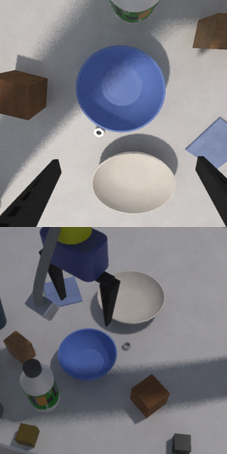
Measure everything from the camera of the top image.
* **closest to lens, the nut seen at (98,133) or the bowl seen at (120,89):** the bowl
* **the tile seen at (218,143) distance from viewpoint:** 265mm
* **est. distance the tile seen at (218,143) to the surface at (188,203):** 176mm
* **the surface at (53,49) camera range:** 232mm
